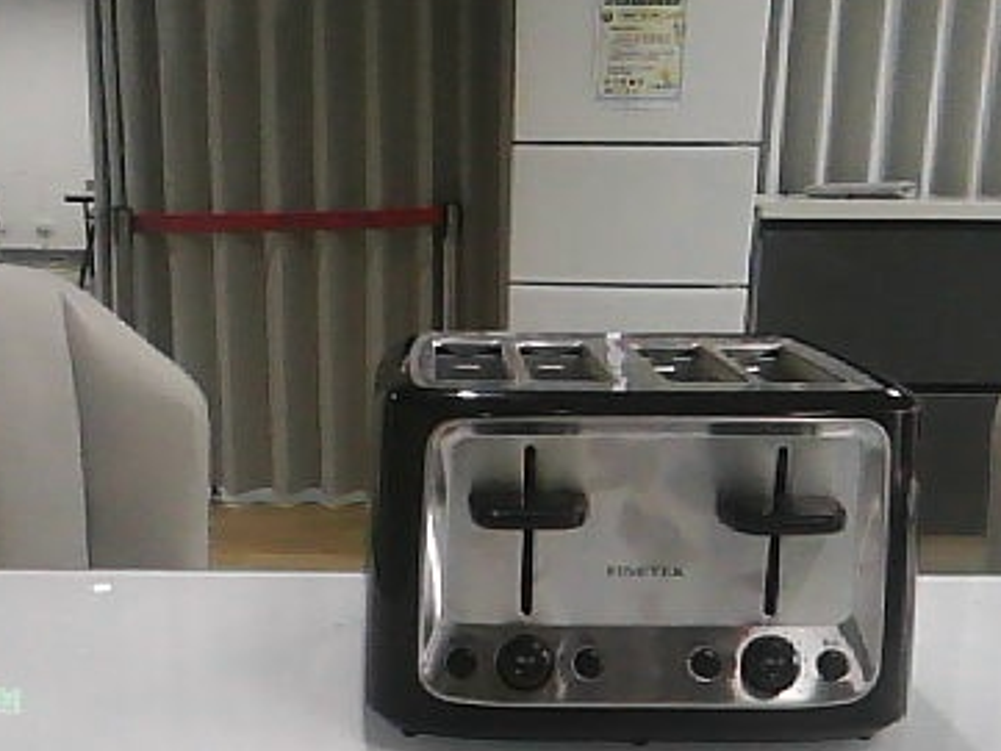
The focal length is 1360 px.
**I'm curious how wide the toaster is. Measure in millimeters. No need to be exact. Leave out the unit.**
250

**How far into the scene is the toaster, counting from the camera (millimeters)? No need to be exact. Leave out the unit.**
630

